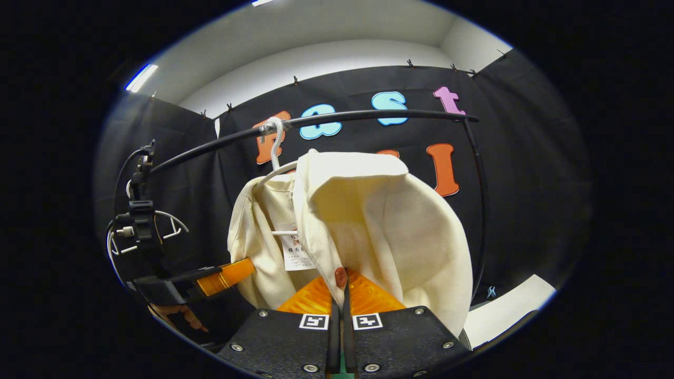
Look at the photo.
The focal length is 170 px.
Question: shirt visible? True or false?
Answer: true

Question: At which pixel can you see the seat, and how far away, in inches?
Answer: no seat visible

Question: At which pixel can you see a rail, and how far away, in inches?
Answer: 368,116, 10.1 inches

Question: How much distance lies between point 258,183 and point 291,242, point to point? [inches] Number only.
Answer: 5.0

